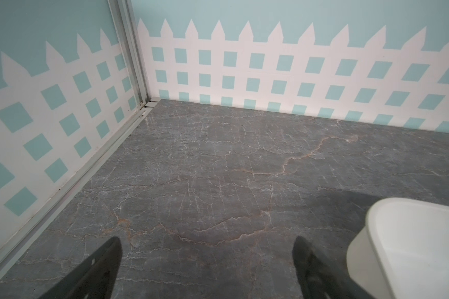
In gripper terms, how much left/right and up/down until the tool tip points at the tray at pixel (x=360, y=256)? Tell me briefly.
You'd go 13.8 centimetres right and 6.1 centimetres down.

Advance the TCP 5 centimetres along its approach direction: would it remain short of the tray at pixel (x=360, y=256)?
No

